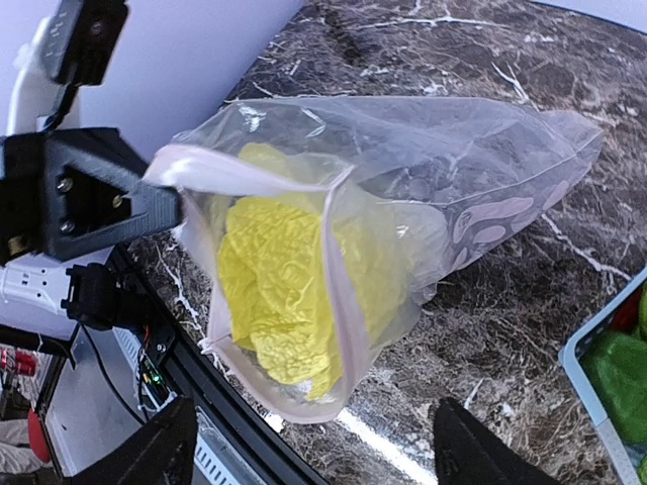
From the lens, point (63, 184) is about 13.5 cm away.
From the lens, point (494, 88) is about 36.4 cm away.
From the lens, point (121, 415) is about 47.3 cm away.
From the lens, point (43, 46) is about 11.8 cm away.
